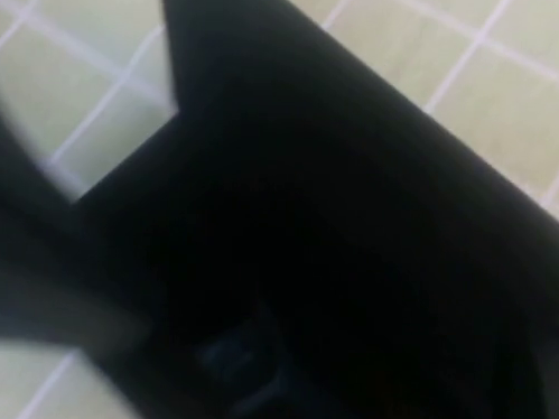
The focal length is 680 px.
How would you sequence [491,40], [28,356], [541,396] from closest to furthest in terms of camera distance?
[541,396] → [28,356] → [491,40]

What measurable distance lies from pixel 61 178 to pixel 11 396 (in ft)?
0.249

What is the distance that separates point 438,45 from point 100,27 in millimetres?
128

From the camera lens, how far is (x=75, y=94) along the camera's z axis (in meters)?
0.256

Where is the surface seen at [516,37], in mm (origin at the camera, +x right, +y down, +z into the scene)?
(86, -62, 248)

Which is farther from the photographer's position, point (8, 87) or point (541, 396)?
point (8, 87)

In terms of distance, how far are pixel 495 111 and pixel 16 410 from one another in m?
0.186

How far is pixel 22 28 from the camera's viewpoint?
0.270 m

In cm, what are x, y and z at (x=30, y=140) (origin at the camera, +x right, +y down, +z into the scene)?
(-9.0, -2.5, 25.1)

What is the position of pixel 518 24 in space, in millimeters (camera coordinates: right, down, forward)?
(87, -67, 250)

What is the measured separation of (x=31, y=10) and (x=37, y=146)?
0.060 meters

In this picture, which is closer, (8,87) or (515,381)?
(515,381)

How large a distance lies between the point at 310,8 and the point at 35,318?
159mm

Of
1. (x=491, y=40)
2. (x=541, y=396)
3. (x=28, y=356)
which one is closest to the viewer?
(x=541, y=396)

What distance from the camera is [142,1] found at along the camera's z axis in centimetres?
27.0

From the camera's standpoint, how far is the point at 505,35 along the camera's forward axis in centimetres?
24.9

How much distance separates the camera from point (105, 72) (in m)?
0.259

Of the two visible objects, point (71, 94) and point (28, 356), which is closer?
point (28, 356)

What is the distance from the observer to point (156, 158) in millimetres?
243

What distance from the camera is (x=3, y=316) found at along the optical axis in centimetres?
15.6

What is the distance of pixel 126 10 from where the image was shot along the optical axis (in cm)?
26.9

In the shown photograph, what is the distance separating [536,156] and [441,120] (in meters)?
0.034

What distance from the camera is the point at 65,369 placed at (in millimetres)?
215
